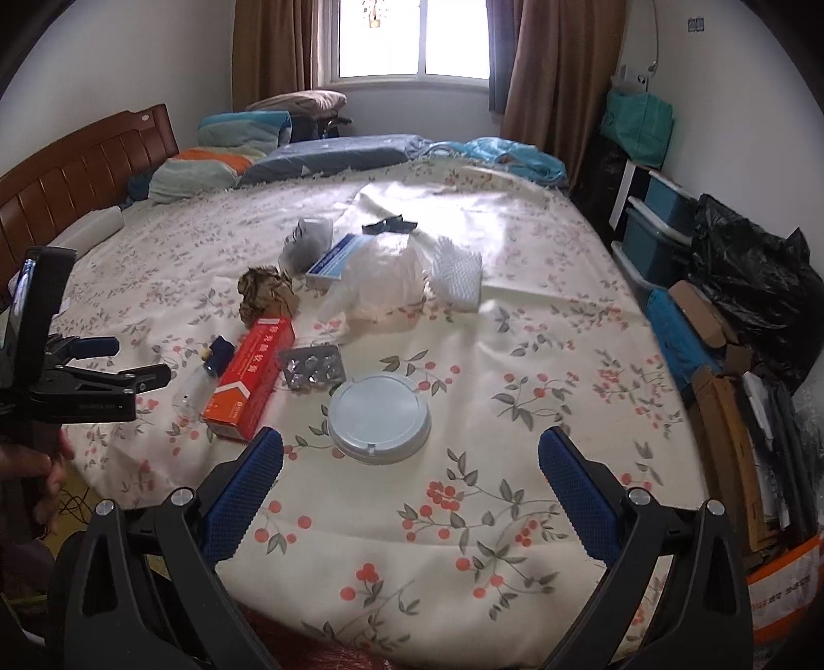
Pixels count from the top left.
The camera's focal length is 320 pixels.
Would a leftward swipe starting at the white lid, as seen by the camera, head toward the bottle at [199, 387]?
Yes.
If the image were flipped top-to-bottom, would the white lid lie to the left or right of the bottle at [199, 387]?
Right.
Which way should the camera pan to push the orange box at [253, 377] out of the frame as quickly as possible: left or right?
Right.
